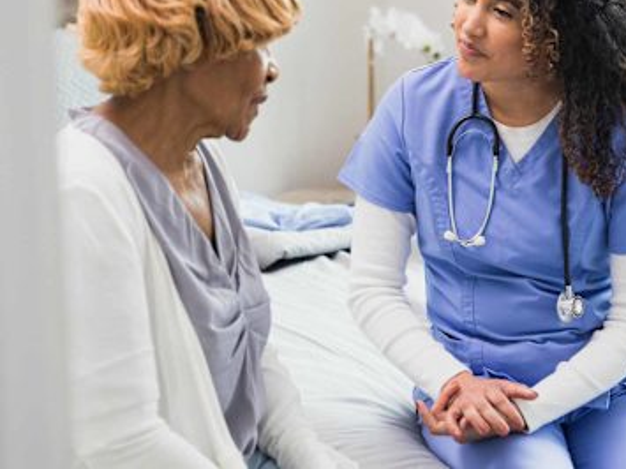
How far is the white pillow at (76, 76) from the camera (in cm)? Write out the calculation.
Edge pixels: (56, 29), (90, 107)
Real span ≈ 13.8 cm
Span in the image = √((90 − 56)² + (107 − 29)²) = 85 px
Focal length ≈ 1730 px
Depth = focal length × real span / span in the image = 1730 × 13.8 / 85 = 280.9 cm
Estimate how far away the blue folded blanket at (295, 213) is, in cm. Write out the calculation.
Edge pixels: (240, 210), (351, 221)
Real span ≈ 20.0 cm
Span in the image = √((351 − 240)² + (221 − 210)²) = 112 px
Depth = focal length × real span / span in the image = 1730 × 20.0 / 112 = 308.9 cm
